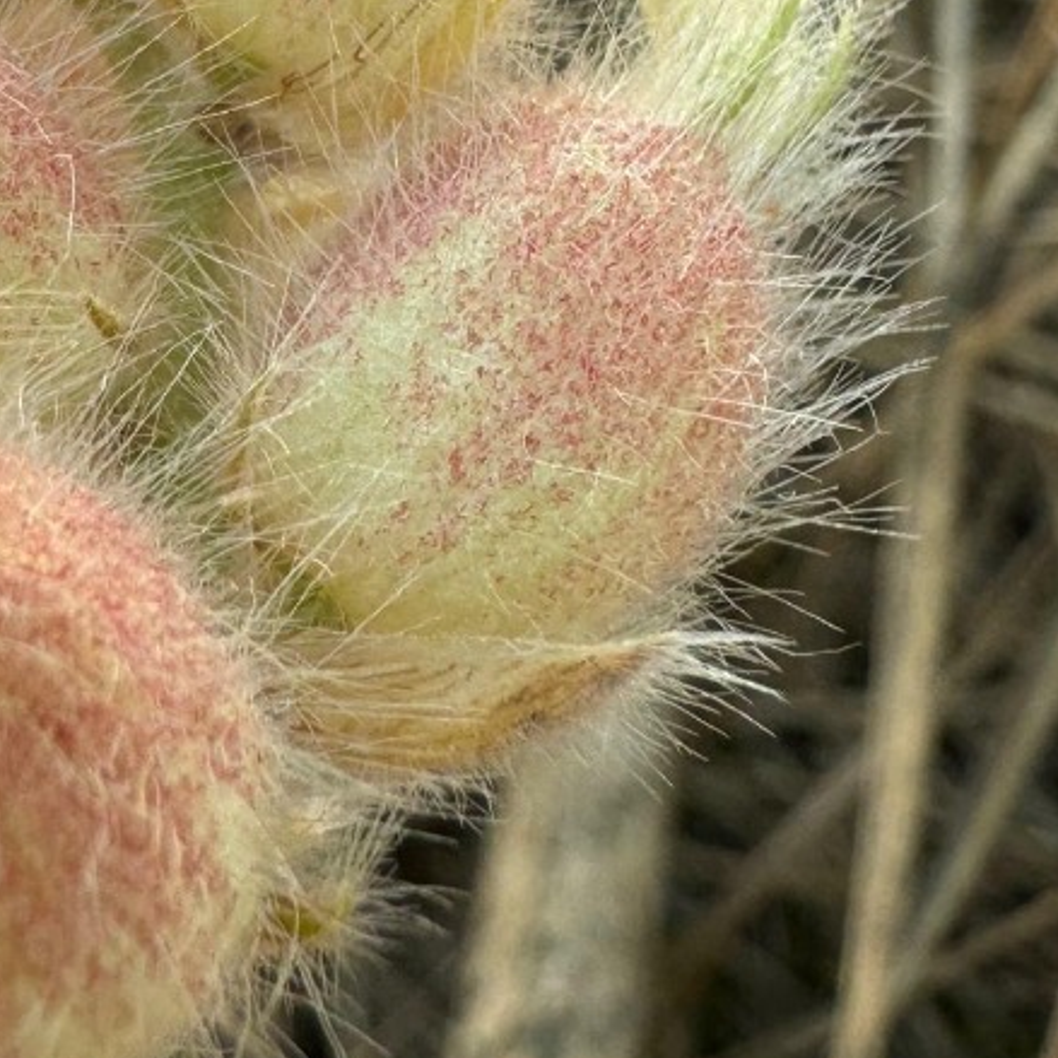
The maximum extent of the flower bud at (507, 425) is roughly 1.5 cm.
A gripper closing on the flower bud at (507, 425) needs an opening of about 1.1 cm.
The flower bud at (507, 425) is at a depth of 7.1 cm.
